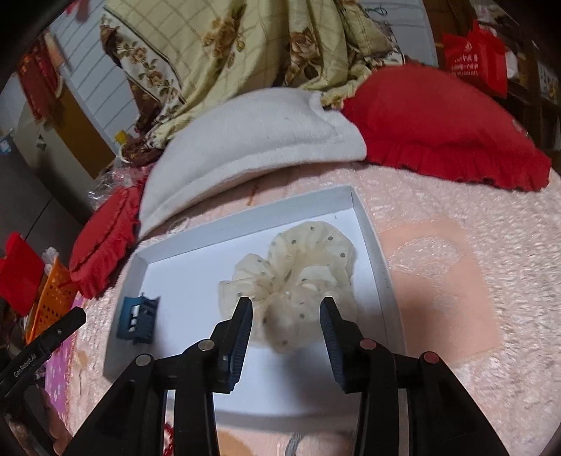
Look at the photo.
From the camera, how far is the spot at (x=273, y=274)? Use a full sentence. The distance from the camera to the spot at (x=273, y=274) is 7.0 inches.
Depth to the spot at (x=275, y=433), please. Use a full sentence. Measured from the camera, the spot at (x=275, y=433) is 4.7 inches away.
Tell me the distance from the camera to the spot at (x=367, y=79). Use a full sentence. The camera is separated from the spot at (x=367, y=79) by 12.2 inches.
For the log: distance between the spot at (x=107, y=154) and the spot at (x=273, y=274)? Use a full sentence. The Euclidean distance from the spot at (x=107, y=154) to the spot at (x=273, y=274) measures 55.0 inches.
